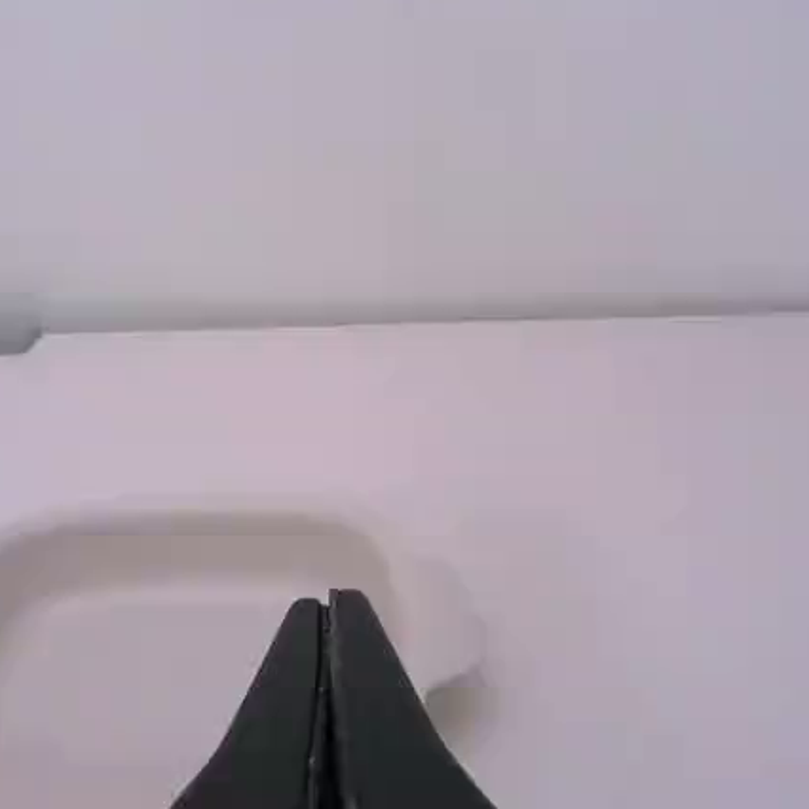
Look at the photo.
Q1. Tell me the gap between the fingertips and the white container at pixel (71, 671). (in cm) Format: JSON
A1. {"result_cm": 26.3}

